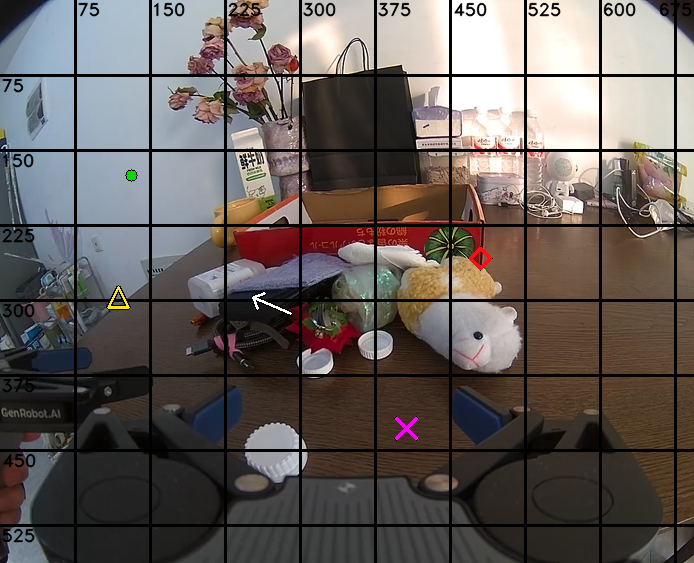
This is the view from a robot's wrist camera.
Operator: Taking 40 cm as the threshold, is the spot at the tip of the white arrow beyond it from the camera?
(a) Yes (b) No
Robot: (b)
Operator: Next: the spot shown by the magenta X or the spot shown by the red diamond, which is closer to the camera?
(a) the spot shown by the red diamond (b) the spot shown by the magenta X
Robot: (b)
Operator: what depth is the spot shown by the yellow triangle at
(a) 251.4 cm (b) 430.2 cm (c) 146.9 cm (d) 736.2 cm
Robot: (c)
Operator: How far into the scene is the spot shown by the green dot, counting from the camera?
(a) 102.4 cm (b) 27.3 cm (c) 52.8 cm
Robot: (a)
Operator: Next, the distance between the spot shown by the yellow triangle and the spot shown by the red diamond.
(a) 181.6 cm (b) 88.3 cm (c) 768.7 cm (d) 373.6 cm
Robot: (a)
